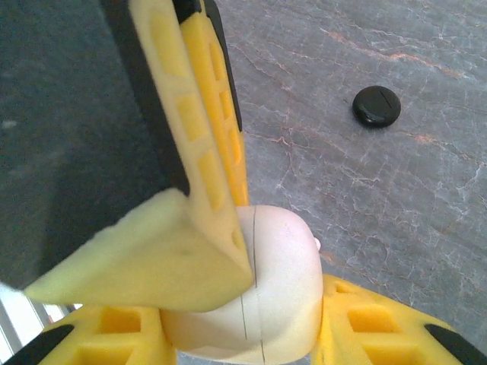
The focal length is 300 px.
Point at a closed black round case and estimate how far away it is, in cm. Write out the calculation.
Location: (376, 106)
Edge pixels: (352, 106), (400, 106)
Apparent size = 400 - 352 = 48 px
Actual size ≈ 4.9 cm
Depth = focal length · actual size / apparent size = 300 · 4.9 / 48 = 30.6 cm
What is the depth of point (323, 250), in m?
0.280
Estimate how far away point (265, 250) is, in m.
0.069
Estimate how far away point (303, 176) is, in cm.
30.6
